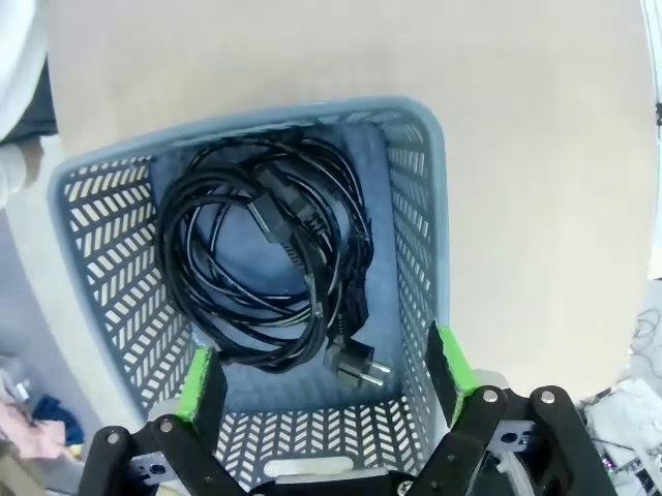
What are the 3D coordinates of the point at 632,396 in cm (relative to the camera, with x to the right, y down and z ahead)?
(155.4, 74.1, 138.9)

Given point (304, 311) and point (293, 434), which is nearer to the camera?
point (304, 311)

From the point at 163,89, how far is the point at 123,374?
227 millimetres

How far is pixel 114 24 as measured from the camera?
24.6 centimetres

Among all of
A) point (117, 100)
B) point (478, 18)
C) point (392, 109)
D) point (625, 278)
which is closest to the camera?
point (392, 109)

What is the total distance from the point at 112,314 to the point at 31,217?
4.995ft

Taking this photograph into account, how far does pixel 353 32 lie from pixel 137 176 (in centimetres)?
20.5

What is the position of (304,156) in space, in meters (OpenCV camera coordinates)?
(-0.020, -0.071, 0.270)

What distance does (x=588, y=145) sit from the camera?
0.932 ft

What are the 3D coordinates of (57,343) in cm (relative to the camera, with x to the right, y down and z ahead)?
(-136.0, 44.6, 146.6)

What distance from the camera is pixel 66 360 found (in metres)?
1.50

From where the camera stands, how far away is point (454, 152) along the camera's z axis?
0.29 meters

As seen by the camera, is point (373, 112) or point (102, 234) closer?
point (373, 112)

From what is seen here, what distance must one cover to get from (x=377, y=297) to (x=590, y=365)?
0.30 metres

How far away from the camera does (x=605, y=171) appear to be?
0.29 meters

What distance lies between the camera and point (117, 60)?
25.9 cm

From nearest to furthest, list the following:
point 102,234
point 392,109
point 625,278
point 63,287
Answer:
1. point 392,109
2. point 102,234
3. point 625,278
4. point 63,287

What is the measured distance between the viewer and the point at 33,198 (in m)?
1.20

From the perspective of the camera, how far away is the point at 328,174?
276 millimetres

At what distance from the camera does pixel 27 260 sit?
4.280ft

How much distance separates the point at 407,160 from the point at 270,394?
28.3cm

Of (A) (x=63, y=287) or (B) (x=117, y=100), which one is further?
(A) (x=63, y=287)

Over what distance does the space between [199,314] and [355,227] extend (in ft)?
0.52
